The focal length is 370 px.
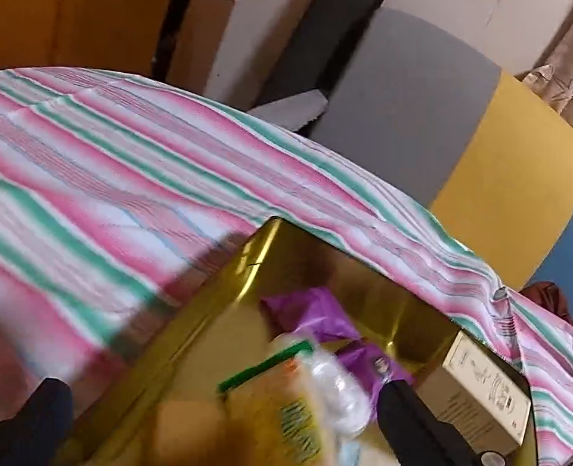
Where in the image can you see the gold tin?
(220, 298)

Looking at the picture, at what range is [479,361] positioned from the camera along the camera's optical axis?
0.766 ft

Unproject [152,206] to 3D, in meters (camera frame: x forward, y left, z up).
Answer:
(0.297, 0.114, 0.024)

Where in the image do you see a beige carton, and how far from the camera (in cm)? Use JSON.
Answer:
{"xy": [477, 406], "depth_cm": 20.7}

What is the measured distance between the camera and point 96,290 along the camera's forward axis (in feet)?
0.707

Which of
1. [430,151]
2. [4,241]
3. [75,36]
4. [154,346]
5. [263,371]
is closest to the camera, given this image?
[154,346]

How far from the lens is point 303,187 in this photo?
0.433m

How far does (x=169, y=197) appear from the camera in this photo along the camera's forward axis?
32.0cm

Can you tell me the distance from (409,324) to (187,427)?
0.701 feet

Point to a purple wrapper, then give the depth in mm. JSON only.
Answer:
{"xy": [307, 313], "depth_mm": 233}

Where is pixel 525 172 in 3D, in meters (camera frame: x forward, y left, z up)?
(0.823, -0.648, 0.175)

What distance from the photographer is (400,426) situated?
3.54 inches

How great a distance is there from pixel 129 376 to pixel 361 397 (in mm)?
127

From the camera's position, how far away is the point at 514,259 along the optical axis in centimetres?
87.6

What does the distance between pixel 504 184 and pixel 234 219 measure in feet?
2.712

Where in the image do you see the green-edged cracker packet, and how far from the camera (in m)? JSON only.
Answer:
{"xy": [286, 459], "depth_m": 0.134}

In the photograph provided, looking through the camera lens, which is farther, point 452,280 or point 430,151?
point 430,151

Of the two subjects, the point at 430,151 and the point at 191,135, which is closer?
the point at 191,135

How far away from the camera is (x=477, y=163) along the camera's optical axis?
858mm

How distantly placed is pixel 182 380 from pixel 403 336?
0.184m

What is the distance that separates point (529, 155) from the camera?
2.661ft
